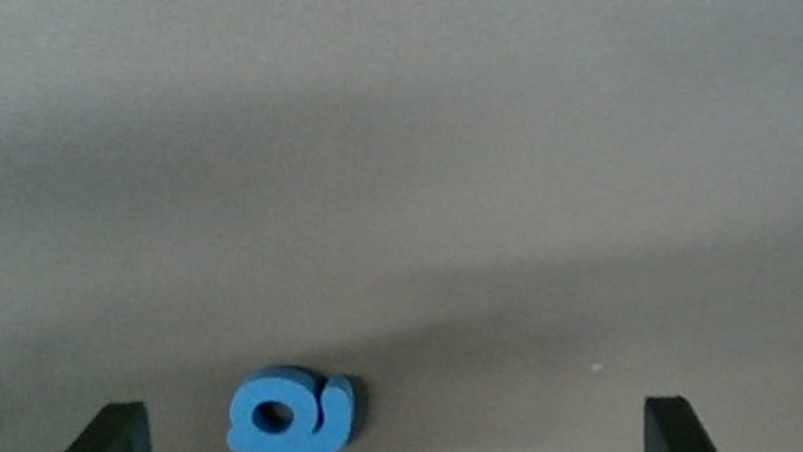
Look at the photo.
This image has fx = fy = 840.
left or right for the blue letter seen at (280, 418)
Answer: Left
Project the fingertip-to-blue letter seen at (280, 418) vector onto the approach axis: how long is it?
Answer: ~6.7 centimetres
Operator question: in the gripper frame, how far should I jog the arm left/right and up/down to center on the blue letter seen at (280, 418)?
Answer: 3.7 centimetres to the left; 3.5 centimetres down
